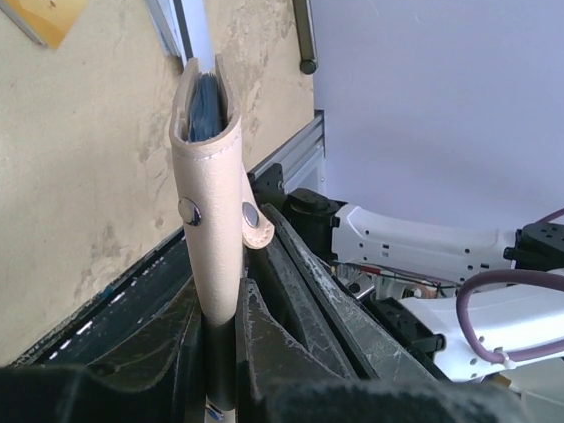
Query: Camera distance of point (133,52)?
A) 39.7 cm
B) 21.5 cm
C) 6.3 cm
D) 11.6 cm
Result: A
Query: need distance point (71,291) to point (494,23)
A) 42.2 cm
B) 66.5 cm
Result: B
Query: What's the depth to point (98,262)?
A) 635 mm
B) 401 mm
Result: B
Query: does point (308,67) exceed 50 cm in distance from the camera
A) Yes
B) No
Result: A
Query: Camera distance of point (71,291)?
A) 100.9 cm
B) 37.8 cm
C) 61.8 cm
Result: B
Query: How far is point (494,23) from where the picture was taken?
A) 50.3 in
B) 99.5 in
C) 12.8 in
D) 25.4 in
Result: D
